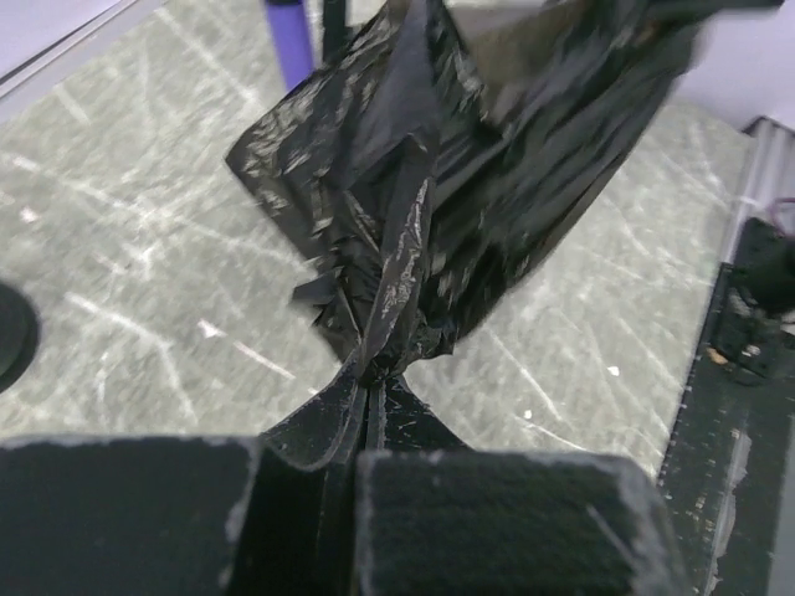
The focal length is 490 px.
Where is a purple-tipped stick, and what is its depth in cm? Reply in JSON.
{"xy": [288, 21], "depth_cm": 36.5}
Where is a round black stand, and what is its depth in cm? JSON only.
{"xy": [22, 353], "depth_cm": 38.1}
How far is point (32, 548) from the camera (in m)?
0.030
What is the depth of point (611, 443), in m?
0.452
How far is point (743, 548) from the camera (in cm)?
43.3
